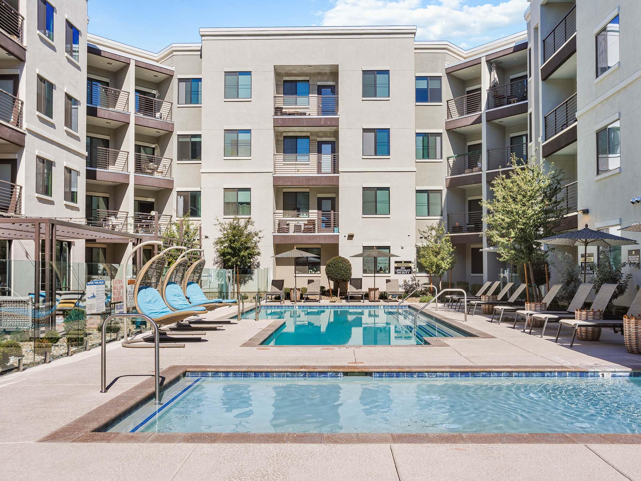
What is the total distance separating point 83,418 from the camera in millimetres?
5492

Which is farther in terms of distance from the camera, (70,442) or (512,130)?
(512,130)

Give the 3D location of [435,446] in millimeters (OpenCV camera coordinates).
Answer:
(975, 1748, 4675)

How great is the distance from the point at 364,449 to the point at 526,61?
29.7 metres

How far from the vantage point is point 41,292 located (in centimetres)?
1069

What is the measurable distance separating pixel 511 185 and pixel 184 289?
10427 mm

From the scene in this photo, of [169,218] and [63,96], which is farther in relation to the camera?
[169,218]

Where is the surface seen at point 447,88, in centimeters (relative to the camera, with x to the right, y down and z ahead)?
(726, -872, 3159)

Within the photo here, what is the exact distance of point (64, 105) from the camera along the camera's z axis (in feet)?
76.3

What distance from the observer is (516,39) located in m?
30.4

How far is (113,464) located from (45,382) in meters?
3.70

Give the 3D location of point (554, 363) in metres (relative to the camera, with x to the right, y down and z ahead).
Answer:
(3.65, 1.93, 8.58)

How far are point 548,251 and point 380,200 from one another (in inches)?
500

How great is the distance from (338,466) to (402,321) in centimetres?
1485

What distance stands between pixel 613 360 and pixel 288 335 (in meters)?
7.89

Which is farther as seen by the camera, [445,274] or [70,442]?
[445,274]

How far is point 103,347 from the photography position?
6606 mm

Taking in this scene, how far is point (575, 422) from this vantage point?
608 centimetres

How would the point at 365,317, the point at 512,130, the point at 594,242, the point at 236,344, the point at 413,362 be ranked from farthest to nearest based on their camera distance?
the point at 512,130
the point at 365,317
the point at 594,242
the point at 236,344
the point at 413,362

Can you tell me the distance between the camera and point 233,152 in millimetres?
30245

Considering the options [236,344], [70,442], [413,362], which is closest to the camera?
[70,442]

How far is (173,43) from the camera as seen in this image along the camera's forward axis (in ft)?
105

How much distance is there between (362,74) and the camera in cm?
3018
